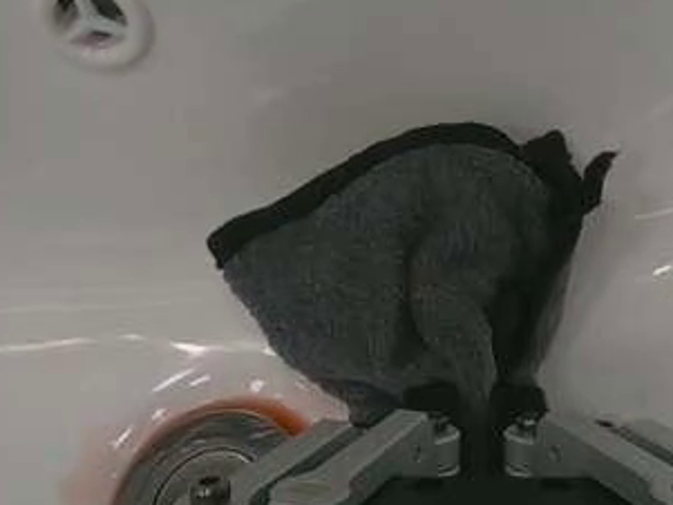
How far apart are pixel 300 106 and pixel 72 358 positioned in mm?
121

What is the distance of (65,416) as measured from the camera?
29.3 cm

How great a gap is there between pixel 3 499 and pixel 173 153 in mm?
123

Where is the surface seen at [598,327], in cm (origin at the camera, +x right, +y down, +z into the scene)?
(7.5, 2.1, 24.8)

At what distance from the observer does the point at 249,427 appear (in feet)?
0.898

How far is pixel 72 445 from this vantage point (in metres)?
0.289

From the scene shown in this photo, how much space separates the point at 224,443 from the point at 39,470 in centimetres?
6.2

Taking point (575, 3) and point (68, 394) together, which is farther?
point (68, 394)

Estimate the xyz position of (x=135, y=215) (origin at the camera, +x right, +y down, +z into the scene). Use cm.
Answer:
(-6.2, -1.2, 28.0)

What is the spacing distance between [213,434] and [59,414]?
0.054 meters

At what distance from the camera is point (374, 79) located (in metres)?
0.232

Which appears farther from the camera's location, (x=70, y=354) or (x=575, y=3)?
(x=70, y=354)

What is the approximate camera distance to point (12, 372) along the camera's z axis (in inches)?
11.90

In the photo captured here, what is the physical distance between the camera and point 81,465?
286 millimetres

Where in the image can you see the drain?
[168, 488]

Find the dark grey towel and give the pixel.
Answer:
[405, 271]

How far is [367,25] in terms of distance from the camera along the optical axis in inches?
8.67

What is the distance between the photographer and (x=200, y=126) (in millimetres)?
252
